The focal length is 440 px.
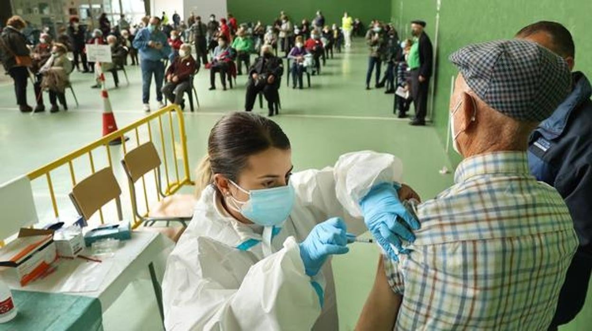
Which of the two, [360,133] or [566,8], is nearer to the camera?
[566,8]

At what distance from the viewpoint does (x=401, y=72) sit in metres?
6.94

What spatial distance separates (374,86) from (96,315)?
869cm

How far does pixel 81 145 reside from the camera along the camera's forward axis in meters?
5.76

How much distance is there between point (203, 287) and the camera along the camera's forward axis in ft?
3.46

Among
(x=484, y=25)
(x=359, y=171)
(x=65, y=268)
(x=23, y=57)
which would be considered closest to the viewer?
(x=359, y=171)

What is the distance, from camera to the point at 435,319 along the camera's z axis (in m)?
0.86

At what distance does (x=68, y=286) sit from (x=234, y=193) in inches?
38.3

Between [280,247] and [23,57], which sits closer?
[280,247]

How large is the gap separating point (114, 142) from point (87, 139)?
0.57m

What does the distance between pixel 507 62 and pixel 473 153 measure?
0.19 metres

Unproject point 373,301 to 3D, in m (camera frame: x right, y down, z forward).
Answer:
(0.17, 0.30, 0.99)

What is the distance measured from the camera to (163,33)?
311 inches

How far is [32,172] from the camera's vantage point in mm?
2488

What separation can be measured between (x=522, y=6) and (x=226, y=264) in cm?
266

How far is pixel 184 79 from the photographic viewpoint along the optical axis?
739cm

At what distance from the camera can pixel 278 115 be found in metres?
7.27

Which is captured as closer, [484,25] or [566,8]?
[566,8]

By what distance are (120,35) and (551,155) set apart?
45.0 ft

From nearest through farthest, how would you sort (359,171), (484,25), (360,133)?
(359,171)
(484,25)
(360,133)

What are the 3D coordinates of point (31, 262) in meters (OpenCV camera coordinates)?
(-1.11, 0.41, 1.86)

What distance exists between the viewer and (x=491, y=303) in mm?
825

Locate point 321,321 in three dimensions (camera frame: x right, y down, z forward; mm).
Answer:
(90, 545, 1544)
